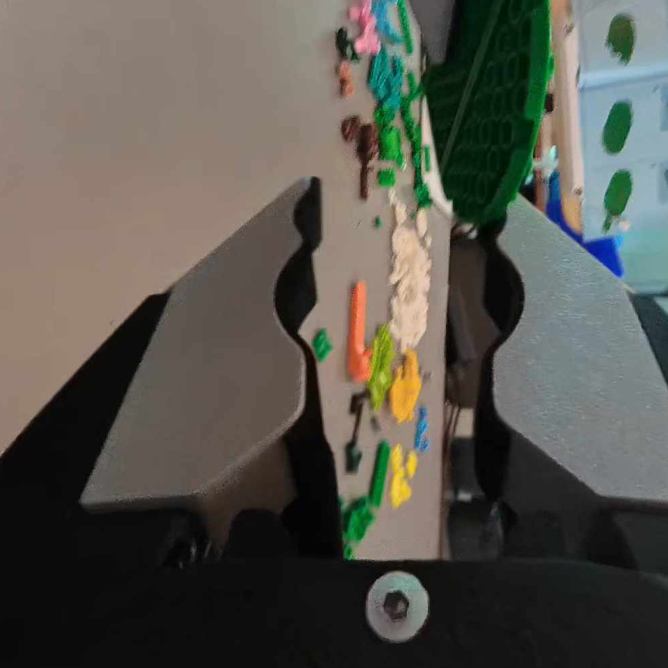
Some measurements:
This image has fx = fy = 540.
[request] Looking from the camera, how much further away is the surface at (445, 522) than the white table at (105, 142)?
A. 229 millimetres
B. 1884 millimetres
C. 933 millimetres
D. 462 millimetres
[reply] D
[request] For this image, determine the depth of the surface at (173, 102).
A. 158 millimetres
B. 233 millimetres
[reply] B
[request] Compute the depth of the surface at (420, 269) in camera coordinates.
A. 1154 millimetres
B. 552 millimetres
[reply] B
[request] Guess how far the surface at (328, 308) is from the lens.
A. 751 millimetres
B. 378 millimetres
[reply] B
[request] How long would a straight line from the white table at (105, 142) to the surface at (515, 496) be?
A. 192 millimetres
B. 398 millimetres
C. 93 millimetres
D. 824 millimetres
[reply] A
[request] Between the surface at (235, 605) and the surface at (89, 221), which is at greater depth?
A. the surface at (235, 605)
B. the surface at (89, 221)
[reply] B
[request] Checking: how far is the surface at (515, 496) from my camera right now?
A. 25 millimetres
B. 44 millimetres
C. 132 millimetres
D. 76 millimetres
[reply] D
